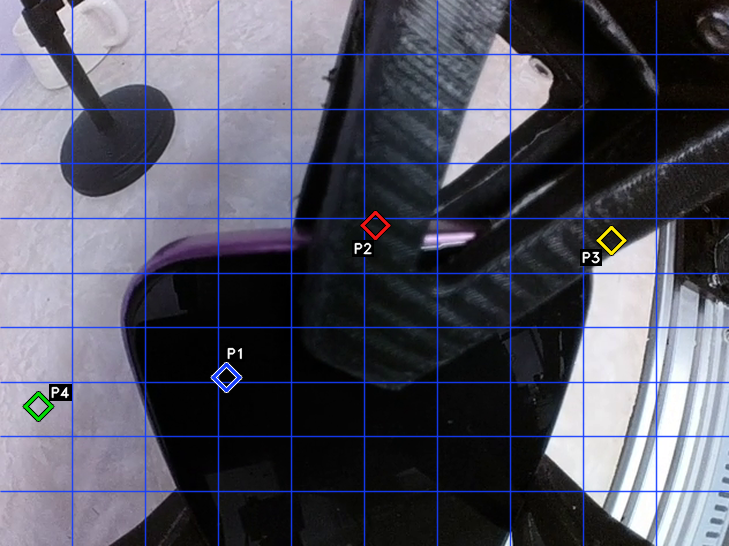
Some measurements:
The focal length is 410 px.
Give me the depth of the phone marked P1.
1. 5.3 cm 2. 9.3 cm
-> 1. 5.3 cm
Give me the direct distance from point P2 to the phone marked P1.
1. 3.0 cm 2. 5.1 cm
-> 1. 3.0 cm
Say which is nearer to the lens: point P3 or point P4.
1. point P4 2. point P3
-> 2. point P3
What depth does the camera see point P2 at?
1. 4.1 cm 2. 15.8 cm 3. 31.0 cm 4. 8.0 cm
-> 1. 4.1 cm
